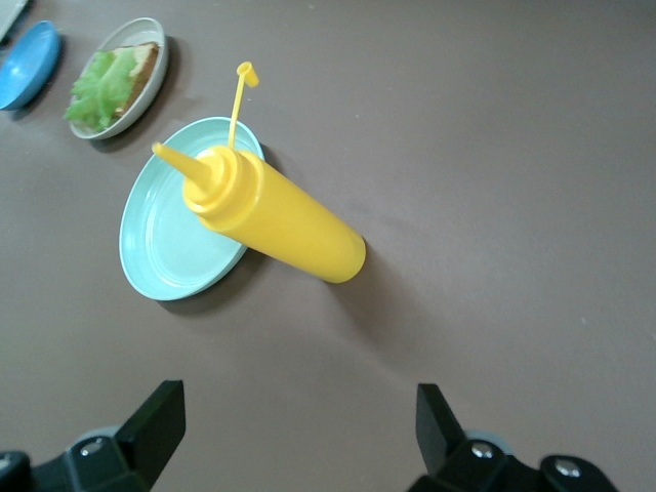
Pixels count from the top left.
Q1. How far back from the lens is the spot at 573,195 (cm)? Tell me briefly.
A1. Measured from the camera, the spot at 573,195 is 25.5cm away.

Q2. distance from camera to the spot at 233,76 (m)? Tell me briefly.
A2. The spot at 233,76 lies at roughly 0.468m from the camera.

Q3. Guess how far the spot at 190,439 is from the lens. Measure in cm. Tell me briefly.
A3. The spot at 190,439 lies at roughly 34.0cm from the camera.

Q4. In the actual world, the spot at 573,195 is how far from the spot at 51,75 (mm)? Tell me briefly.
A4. From the spot at 573,195 to the spot at 51,75 it is 885mm.

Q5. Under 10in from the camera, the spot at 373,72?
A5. no

